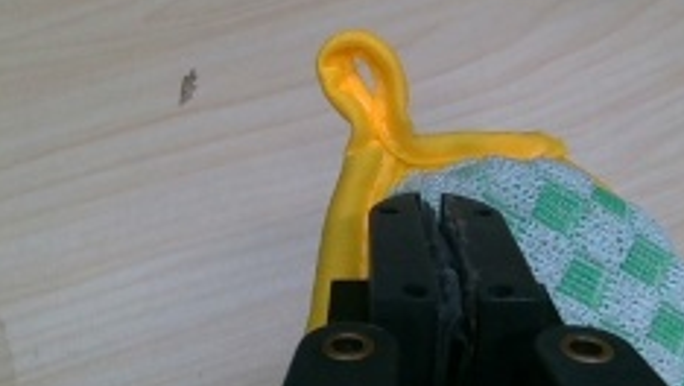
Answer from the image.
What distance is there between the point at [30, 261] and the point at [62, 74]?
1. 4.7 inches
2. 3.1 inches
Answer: 2
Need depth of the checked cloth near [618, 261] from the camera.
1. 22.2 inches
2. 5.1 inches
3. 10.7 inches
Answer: 2
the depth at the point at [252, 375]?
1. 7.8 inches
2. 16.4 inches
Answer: 1
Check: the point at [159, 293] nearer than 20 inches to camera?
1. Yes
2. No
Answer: 1
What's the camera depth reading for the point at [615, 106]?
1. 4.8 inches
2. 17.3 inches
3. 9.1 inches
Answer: 3
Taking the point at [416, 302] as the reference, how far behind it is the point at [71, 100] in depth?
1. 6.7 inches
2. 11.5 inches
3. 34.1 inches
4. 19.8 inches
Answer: 1
